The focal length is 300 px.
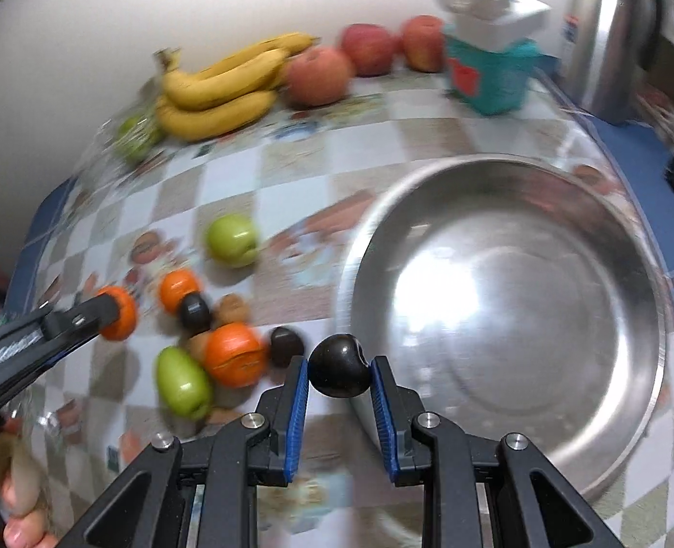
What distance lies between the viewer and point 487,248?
19.3 cm

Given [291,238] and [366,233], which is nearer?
[366,233]

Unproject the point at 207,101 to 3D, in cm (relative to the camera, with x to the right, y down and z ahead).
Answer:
(-15.0, -20.4, 28.2)

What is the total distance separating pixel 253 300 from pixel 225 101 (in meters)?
0.25

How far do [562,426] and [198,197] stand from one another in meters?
0.36

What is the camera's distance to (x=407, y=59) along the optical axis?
0.967ft

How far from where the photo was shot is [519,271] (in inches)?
7.14

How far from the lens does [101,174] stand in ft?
1.20

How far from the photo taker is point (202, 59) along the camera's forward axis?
0.33 metres

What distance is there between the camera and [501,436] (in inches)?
5.53

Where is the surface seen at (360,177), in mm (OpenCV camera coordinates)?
(20, -81, 240)

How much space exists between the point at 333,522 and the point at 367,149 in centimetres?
29.1

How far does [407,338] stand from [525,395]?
89 mm

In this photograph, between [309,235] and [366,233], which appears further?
[309,235]

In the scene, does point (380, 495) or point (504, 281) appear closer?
point (380, 495)

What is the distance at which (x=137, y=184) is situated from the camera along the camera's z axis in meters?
0.32

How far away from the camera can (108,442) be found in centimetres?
18.3
